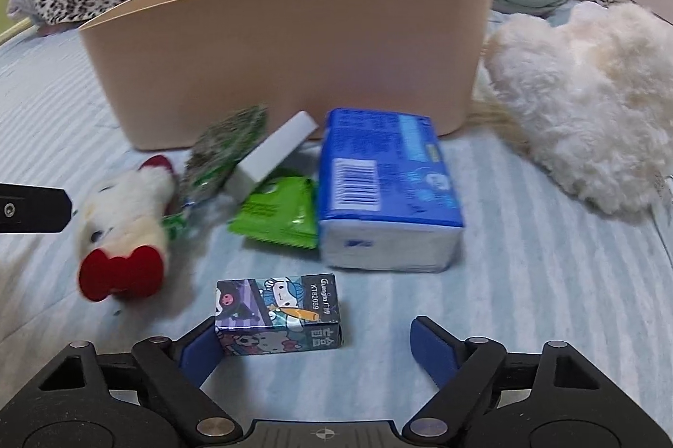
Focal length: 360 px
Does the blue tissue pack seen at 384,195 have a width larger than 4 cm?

Yes.

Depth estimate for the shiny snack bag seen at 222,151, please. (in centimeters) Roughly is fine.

Approximately 18 cm.

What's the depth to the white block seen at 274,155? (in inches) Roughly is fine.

Approximately 8 in.

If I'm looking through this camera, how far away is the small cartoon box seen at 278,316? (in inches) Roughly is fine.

Approximately 5 in.

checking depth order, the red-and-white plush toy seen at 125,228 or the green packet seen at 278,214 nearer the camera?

The red-and-white plush toy.

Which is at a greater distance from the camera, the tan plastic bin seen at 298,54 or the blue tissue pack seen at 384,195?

The tan plastic bin.

